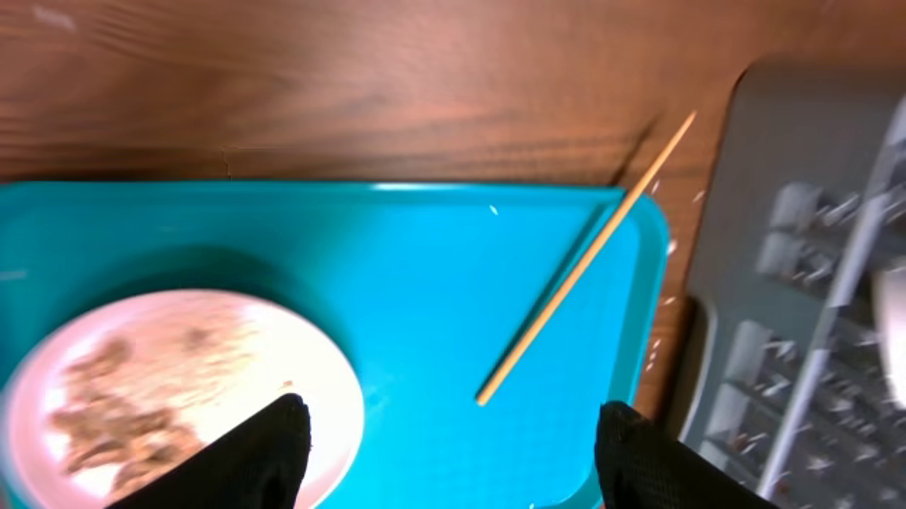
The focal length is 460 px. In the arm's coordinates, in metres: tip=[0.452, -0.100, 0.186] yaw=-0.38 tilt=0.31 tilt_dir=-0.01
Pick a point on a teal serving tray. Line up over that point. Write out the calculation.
Teal serving tray: at (416, 266)
Going straight down, the gripper lands at: (360, 205)
Error right in the image ≈ 0.034 m
Error up in the image ≈ -0.041 m
Image right, in the arm's axes = (cos(yaw), sin(yaw)) = (cos(-0.38), sin(-0.38)) = (0.929, -0.371)
Image up, in the arm's axes = (-sin(yaw), cos(yaw)) = (0.371, 0.929)
Move = error right × image right + error up × image up = 0.034 × (0.929, -0.371) + (-0.041) × (0.371, 0.929) = (0.016, -0.051) m
New position = tip + move = (0.452, -0.100) + (0.016, -0.051) = (0.468, -0.151) m
Distance to move = √(0.016² + (-0.051)²) = 0.053 m
Lined up to begin with (within 0.02 m)? 0.053 ≥ 0.02, so no
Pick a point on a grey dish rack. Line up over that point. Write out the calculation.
Grey dish rack: at (794, 419)
Going straight down, the gripper lands at: (360, 205)
Error right in the image ≈ 0.256 m
Error up in the image ≈ -0.130 m
Image right, in the arm's axes = (cos(yaw), sin(yaw)) = (cos(-0.38), sin(-0.38)) = (0.929, -0.371)
Image up, in the arm's axes = (-sin(yaw), cos(yaw)) = (0.371, 0.929)
Move = error right × image right + error up × image up = 0.256 × (0.929, -0.371) + (-0.130) × (0.371, 0.929) = (0.190, -0.216) m
New position = tip + move = (0.452, -0.100) + (0.190, -0.216) = (0.642, -0.316) m
Distance to move = √(0.190² + (-0.216)²) = 0.288 m
Lined up to begin with (within 0.02 m)? 0.288 ≥ 0.02, so no
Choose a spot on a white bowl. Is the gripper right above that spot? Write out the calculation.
White bowl: at (309, 365)
Going straight down, the gripper lands at: (360, 205)
Error right in the image ≈ -0.037 m
Error up in the image ≈ -0.097 m
Image right, in the arm's axes = (cos(yaw), sin(yaw)) = (cos(-0.38), sin(-0.38)) = (0.929, -0.371)
Image up, in the arm's axes = (-sin(yaw), cos(yaw)) = (0.371, 0.929)
Move = error right × image right + error up × image up = -0.037 × (0.929, -0.371) + (-0.097) × (0.371, 0.929) = (-0.070, -0.076) m
New position = tip + move = (0.452, -0.100) + (-0.070, -0.076) = (0.382, -0.176) m
Distance to move = √((-0.070)² + (-0.076)²) = 0.103 m
Lined up (within 0.02 m)? 0.103 ≥ 0.02, so no
